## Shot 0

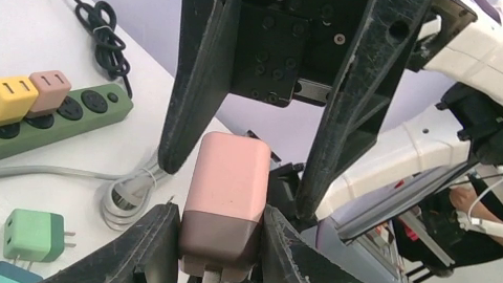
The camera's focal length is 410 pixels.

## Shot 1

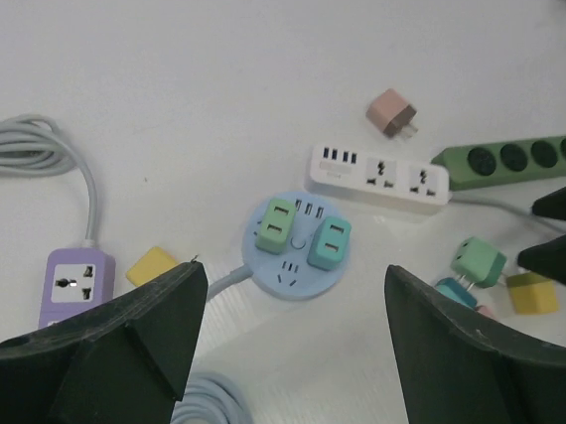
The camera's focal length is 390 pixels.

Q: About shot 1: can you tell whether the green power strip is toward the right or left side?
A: right
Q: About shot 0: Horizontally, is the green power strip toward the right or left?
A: left
